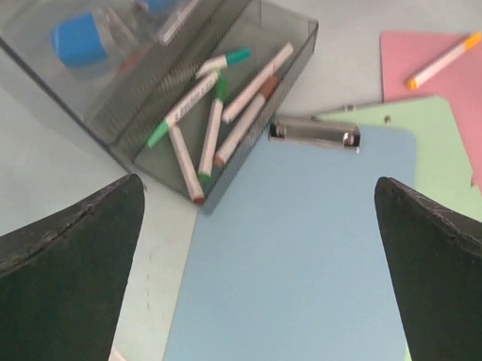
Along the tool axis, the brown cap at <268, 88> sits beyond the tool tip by 10.1 in.
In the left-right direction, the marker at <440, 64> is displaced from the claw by 8.6 in right.
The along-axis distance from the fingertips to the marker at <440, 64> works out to 11.6 in.
